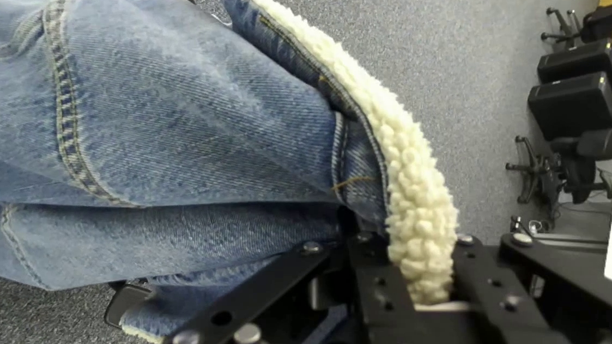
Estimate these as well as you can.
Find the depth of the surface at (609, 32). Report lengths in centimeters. Roughly 370 cm.
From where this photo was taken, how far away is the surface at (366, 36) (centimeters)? Roughly 226 cm.
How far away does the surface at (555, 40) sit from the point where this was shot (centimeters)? Roughly 405 cm.
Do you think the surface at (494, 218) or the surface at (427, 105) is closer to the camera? The surface at (427, 105).
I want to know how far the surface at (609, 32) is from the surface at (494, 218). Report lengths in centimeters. Roughly 234 cm.
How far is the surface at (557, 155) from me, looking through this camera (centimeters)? Roughly 337 cm.
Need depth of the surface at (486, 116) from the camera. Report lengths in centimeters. Roughly 313 cm.
